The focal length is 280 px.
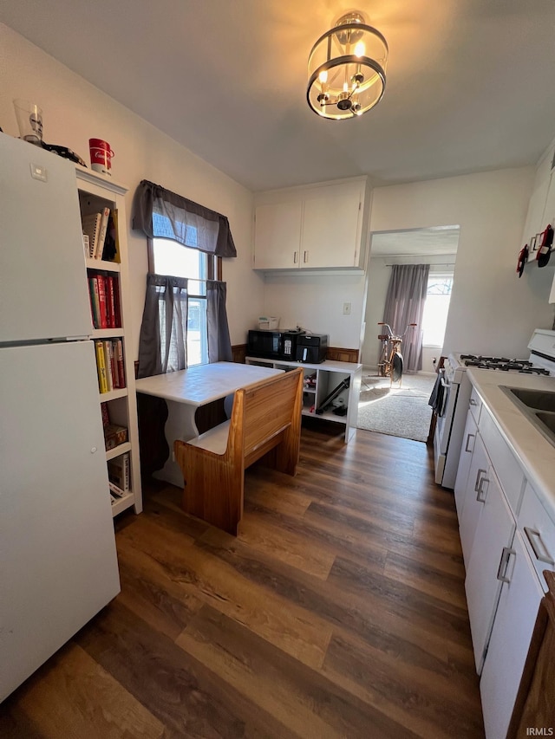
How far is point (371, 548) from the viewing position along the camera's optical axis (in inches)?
62.7

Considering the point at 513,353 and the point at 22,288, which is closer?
the point at 22,288

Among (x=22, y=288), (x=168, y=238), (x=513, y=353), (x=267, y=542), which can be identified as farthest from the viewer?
(x=513, y=353)

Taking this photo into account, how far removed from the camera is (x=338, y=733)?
900mm

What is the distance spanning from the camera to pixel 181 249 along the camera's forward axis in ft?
7.61

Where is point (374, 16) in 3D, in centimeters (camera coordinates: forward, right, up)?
(114, 39, 142)

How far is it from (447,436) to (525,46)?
82.8 inches

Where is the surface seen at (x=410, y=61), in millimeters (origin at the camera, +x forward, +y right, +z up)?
(1332, 627, 1450)

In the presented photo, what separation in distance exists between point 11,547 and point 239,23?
214cm

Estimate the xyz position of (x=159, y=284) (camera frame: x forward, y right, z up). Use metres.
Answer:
(2.08, -0.87, 0.62)

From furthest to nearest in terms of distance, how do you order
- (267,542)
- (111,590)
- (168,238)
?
(168,238) → (267,542) → (111,590)

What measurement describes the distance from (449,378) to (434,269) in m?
4.33

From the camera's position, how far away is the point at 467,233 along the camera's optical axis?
2473mm

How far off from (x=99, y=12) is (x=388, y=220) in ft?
7.79

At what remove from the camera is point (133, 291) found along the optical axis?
196 cm

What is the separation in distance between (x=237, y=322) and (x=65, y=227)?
211 centimetres

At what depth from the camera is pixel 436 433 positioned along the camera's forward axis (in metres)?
2.62

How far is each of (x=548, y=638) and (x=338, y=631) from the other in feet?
2.94

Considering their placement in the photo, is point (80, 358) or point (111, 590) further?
point (111, 590)

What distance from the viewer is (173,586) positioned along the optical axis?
1344mm

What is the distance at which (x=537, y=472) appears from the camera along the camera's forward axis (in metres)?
0.73

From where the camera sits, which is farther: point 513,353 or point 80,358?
point 513,353

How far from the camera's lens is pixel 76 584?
3.53ft
